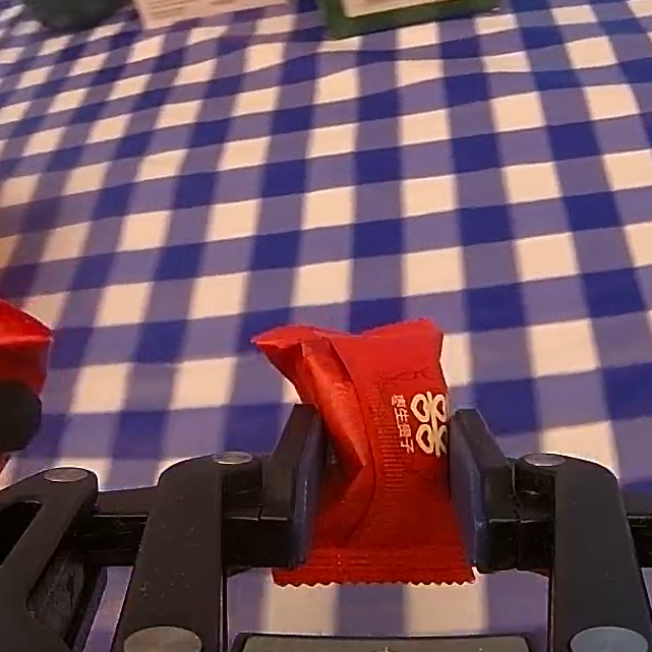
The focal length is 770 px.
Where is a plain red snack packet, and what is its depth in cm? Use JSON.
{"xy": [377, 387], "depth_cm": 14.2}
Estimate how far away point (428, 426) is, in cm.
14.0
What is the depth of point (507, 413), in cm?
31.5
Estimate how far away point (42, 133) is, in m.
0.537
